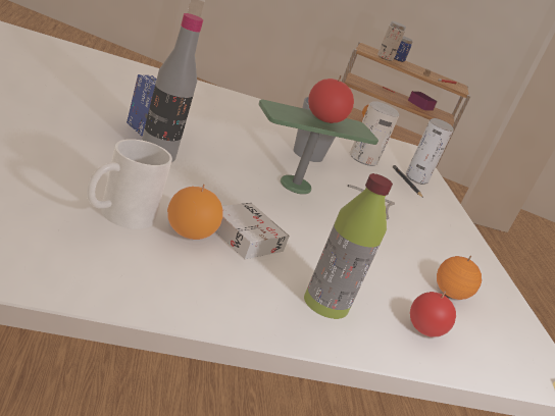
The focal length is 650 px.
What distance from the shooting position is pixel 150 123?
1034 mm

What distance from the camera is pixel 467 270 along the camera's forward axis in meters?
0.940

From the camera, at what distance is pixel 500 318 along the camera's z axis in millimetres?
965

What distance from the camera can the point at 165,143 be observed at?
3.416ft

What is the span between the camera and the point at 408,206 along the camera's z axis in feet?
4.056

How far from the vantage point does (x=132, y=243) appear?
0.831m

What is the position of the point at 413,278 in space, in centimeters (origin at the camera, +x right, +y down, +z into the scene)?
(21.0, 10.9, 98.8)

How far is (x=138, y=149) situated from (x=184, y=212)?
11.2 cm

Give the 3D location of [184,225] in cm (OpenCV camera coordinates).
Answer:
(-12.1, 2.3, 84.9)

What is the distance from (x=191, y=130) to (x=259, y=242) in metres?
0.408

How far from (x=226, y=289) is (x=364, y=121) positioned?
25.28 inches

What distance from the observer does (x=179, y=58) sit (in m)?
0.990

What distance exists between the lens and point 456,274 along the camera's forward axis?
0.939 m

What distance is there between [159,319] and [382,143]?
75.2 cm

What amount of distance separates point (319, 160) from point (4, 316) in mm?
735

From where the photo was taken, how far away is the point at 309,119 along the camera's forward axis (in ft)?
3.521

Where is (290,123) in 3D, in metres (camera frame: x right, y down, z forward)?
(0.020, -0.133, 1.030)
